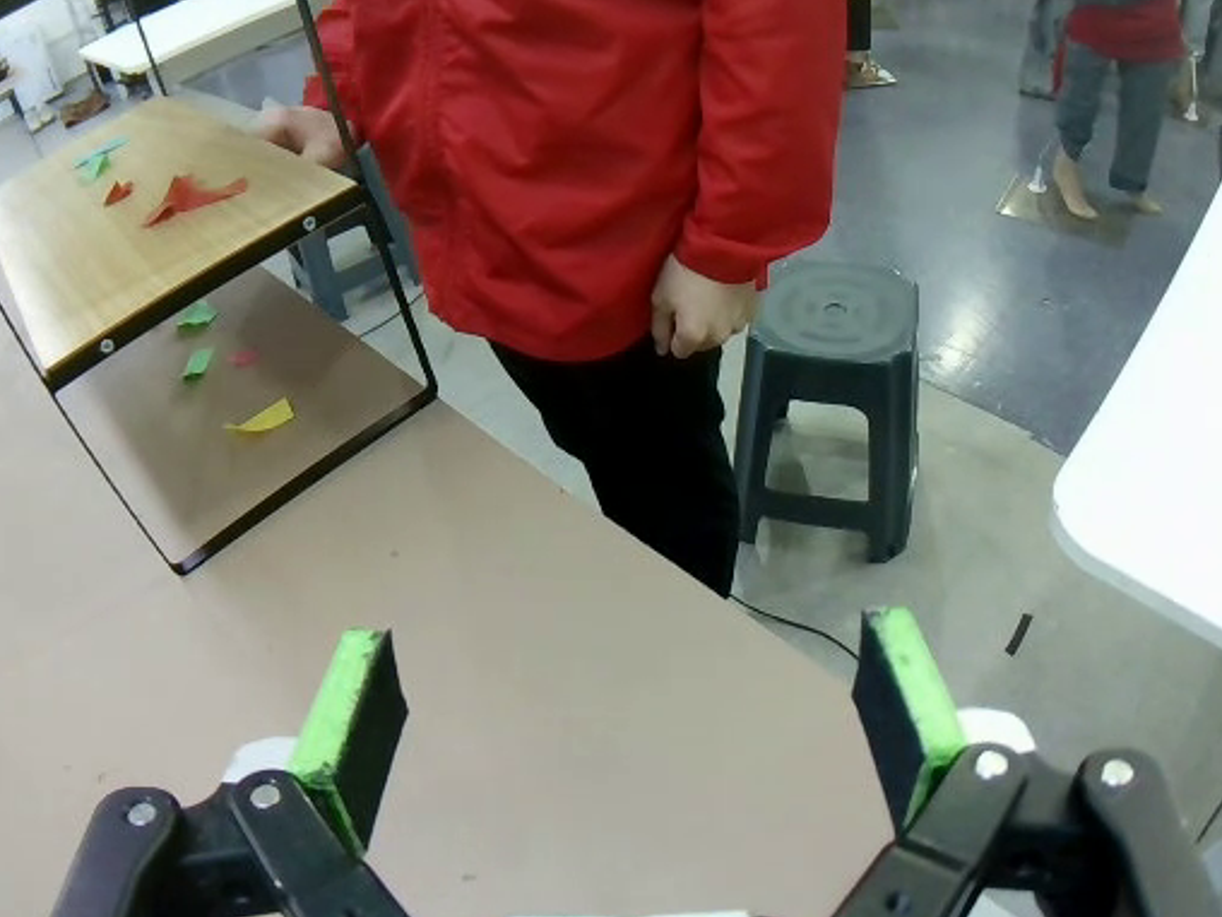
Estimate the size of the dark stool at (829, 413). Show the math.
Actual size ≈ 44.1 cm
Edges: (820, 526), (842, 262)
Apparent size = √((842 − 820)² + (526 − 262)²) = 265 px
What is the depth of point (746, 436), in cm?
137.8
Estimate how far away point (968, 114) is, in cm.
271.7
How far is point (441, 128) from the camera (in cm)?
61.6
